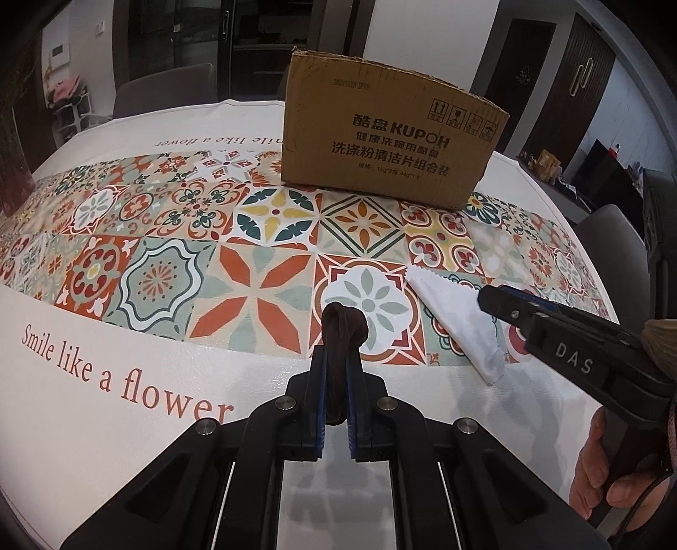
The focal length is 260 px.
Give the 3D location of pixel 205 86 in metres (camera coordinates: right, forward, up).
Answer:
(-0.341, 0.462, 0.526)

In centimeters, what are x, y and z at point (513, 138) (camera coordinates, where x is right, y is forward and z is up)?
(182.9, 187.2, 153.1)

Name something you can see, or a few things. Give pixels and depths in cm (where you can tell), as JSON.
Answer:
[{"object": "brown cardboard box", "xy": [394, 136], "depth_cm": 22.4}, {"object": "dark brown hair tie", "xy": [344, 326]}, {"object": "patterned tile band", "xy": [262, 237]}]

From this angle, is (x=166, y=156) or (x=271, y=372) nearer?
(x=271, y=372)

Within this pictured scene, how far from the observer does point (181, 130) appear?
1.211ft

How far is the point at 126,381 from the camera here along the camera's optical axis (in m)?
0.135

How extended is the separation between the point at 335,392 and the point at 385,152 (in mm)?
238

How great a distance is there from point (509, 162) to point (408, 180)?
530 millimetres

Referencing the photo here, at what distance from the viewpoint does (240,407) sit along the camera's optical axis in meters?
0.146

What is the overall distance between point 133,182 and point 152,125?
285 millimetres

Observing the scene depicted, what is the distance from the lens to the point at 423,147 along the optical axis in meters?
0.232

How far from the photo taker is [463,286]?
22.9cm

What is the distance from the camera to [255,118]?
1.362ft

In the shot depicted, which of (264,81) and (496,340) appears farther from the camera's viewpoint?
(264,81)

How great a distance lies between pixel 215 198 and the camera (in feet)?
0.839

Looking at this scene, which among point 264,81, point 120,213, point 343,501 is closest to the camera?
point 343,501

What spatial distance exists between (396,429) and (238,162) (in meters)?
0.353

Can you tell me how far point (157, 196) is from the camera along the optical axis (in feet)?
0.815
